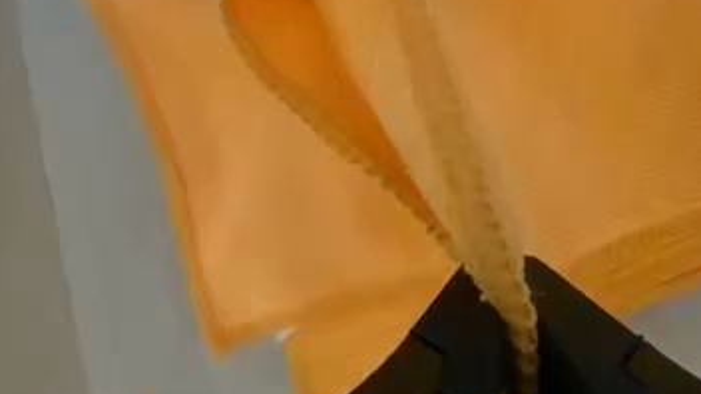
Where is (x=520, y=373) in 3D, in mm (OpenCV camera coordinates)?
(23, 23, 84)

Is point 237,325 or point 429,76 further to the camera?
point 237,325

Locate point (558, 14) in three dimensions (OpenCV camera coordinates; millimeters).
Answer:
(52, -46, 155)

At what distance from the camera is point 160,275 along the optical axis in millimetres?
219

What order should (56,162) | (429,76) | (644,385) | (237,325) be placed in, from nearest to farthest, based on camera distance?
1. (644,385)
2. (429,76)
3. (237,325)
4. (56,162)

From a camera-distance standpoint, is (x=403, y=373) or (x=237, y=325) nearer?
(x=403, y=373)

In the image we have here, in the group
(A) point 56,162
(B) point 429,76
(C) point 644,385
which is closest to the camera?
(C) point 644,385

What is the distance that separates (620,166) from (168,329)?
150 mm

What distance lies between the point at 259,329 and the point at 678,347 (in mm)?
118

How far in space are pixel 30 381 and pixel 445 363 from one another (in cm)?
21.7

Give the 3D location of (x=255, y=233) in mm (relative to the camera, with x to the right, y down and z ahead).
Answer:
(-27, 11, 195)

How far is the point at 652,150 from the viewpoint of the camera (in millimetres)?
148

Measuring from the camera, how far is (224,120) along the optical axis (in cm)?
19.8

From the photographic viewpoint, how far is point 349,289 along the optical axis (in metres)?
0.185

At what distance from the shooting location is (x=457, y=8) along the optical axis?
0.159 m

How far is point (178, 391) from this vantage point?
0.220m

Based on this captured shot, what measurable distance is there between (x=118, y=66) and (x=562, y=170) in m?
0.146

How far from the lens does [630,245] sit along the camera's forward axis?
0.150m

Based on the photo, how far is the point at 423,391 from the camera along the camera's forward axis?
62mm

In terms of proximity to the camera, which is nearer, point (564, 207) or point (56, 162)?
point (564, 207)

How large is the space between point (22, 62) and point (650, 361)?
229 mm

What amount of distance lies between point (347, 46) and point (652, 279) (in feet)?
0.309

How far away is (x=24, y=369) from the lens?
0.797 feet
